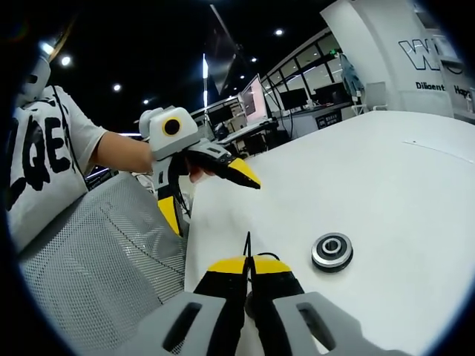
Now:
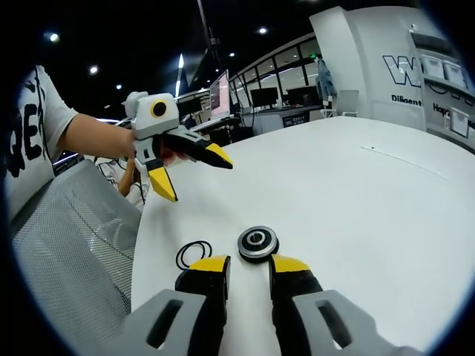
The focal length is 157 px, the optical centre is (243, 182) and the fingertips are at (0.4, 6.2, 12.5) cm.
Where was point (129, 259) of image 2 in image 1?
[169, 269]
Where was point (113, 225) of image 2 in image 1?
[152, 235]
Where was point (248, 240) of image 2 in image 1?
[323, 248]
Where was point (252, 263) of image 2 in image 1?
[327, 272]
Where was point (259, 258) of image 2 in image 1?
[336, 267]
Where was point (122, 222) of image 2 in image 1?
[162, 231]
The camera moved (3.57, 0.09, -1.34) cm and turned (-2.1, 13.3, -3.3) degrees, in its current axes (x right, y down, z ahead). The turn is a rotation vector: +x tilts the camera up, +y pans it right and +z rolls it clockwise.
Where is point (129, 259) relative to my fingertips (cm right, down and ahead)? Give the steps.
Same point in image 1: (169, 269)
Lens distortion: too large to triangulate
Depth ≈ 18.5 cm
Right of the camera ≈ -18.9 cm
Down from the camera ≈ 12.9 cm
Offset = (right, down, depth) − fingertips = (-18.9, 12.9, 18.5) − (0.4, 6.2, 12.5) = (-19.3, 6.7, 6.0) cm
Between the fingers? no
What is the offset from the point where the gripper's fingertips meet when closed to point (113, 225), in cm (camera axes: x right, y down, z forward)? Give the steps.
Same point in image 1: (152, 235)
Lens distortion: too large to triangulate
Depth ≈ 20.7 cm
Right of the camera ≈ -24.0 cm
Down from the camera ≈ 7.9 cm
Offset = (right, down, depth) − fingertips = (-24.0, 7.9, 20.7) − (0.4, 6.2, 12.5) = (-24.4, 1.7, 8.2) cm
Between the fingers? no
